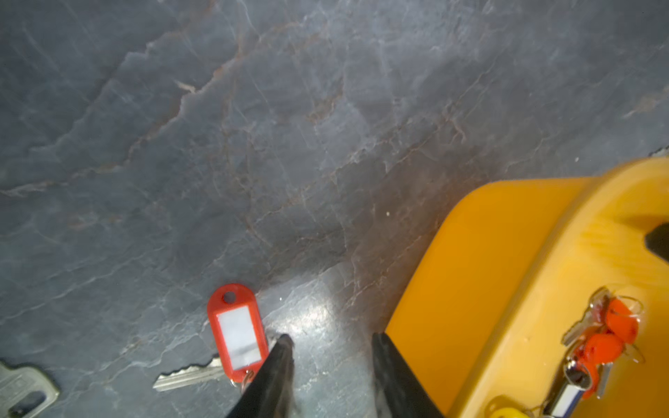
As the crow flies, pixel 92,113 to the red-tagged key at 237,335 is 106mm.
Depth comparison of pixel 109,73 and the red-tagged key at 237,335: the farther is the red-tagged key at 237,335.
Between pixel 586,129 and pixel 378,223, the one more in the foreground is pixel 378,223.
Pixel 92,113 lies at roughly 89mm from the camera.
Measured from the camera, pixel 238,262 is 112mm away.
